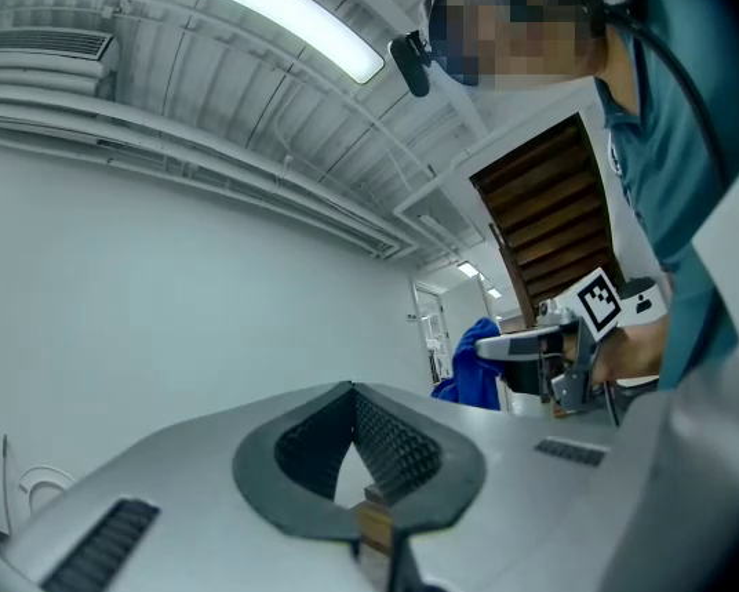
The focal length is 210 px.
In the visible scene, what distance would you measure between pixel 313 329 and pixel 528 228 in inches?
94.29

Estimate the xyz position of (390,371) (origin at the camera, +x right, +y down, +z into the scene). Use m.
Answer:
(0.215, 0.748, 2.004)

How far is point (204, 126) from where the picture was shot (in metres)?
0.936

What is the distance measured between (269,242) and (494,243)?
3.003m

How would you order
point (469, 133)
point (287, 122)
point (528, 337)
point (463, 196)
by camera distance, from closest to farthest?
point (528, 337) → point (287, 122) → point (469, 133) → point (463, 196)

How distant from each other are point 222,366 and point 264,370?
254mm

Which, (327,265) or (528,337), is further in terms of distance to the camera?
(327,265)

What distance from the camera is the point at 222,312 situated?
3.567 ft

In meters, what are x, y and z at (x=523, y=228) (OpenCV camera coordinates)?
(1.699, -0.712, 1.966)

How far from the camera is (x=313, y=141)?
51.79 inches

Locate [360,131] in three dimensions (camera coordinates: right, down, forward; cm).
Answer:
(-4.6, -124.2, 131.3)

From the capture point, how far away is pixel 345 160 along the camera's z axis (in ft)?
5.040

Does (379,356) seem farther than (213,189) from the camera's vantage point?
Yes

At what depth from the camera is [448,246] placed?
2.711 meters

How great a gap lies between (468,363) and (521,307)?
312.6 centimetres

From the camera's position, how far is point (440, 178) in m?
1.539

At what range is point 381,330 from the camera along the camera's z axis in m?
2.107

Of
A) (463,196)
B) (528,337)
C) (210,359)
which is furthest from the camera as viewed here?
(463,196)

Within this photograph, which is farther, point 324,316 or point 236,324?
point 324,316

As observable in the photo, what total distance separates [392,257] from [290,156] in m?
1.659

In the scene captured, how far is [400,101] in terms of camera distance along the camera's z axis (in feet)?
3.722

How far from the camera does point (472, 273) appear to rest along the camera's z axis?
3.499m

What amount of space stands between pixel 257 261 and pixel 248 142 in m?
0.931
